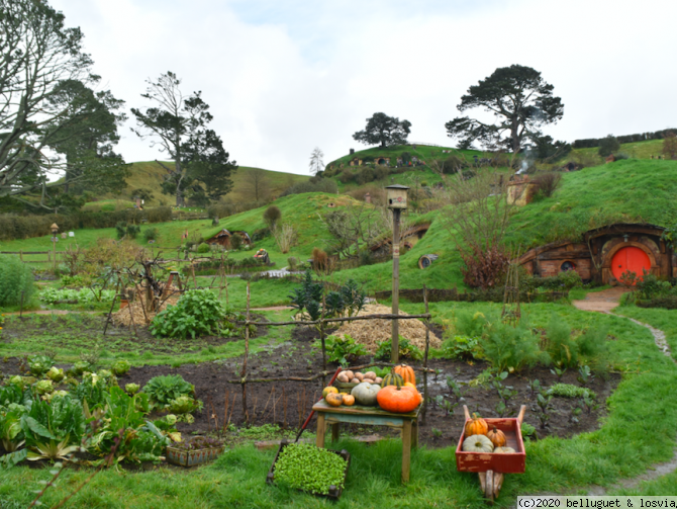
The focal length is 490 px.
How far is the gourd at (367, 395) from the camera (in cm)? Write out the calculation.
Endpoints: (350, 390), (379, 390)
Actual size ~ 25.0 cm
Apparent size = 379 - 350 = 29 px
Distance from the camera = focal length * actual size / apparent size = 490 * 25.0 / 29 = 422.4 cm
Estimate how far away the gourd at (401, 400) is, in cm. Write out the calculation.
Endpoints: (376, 397), (421, 400)
Actual size ~ 37.5 cm
Apparent size = sqrt((421 - 376)**2 + (400 - 397)**2) = 45 px
Distance from the camera = focal length * actual size / apparent size = 490 * 37.5 / 45 = 408.3 cm
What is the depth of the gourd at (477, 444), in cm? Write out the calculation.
Endpoints: (461, 446), (493, 446)
Actual size ~ 26.7 cm
Apparent size = 493 - 461 = 32 px
Distance from the camera = focal length * actual size / apparent size = 490 * 26.7 / 32 = 408.8 cm
